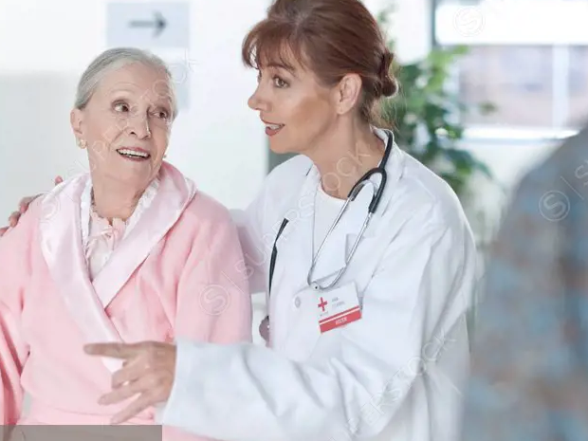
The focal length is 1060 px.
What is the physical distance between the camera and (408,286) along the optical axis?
1621mm

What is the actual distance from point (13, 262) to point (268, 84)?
0.53 meters

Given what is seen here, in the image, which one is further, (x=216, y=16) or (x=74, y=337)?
(x=216, y=16)

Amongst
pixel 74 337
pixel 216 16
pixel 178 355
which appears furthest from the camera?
pixel 216 16

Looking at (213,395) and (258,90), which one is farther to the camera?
(258,90)

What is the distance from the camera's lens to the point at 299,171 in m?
2.07

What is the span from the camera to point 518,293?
0.44 m

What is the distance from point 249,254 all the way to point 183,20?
1542mm

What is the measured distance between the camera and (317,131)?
6.05 ft

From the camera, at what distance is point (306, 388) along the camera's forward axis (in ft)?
5.08

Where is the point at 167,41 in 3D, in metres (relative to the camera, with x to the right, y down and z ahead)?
(-0.40, -0.57, 3.43)

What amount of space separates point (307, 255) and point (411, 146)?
7.22 feet

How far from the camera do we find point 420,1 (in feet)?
14.8

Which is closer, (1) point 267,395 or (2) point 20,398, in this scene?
(1) point 267,395

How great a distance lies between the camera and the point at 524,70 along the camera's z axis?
15.4 ft

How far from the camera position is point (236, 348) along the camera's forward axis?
1554 mm

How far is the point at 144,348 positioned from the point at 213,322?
0.29 metres

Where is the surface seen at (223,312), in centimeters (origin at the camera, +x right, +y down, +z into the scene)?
(-11, 15, 173)

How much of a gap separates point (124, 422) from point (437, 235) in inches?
23.2

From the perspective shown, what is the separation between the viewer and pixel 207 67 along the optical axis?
3415 millimetres

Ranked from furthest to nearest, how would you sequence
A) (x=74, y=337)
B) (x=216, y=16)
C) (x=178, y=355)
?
1. (x=216, y=16)
2. (x=74, y=337)
3. (x=178, y=355)

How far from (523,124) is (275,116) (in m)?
3.07

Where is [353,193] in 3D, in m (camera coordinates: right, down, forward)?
(0.10, -0.04, 1.80)
